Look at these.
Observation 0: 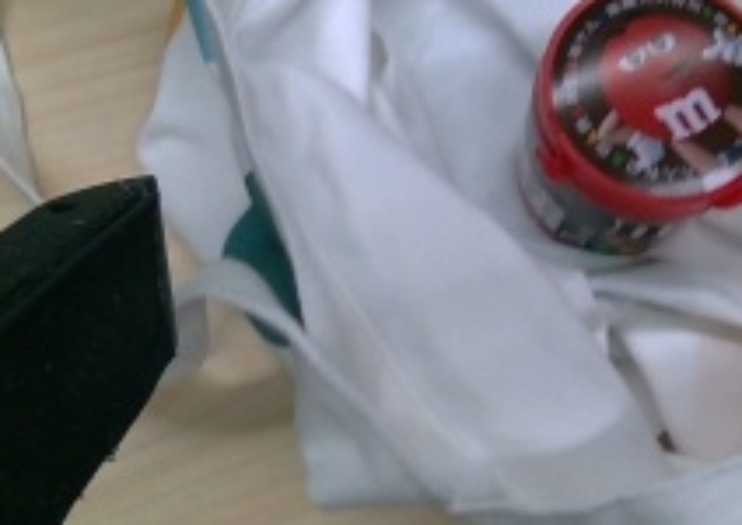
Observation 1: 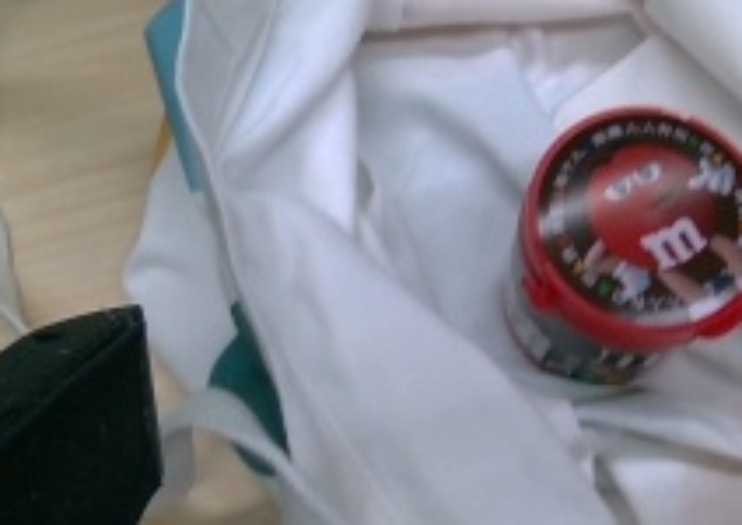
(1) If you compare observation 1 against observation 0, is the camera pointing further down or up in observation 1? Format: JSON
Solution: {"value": "up"}
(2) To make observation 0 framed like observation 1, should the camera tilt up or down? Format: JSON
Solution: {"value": "up"}
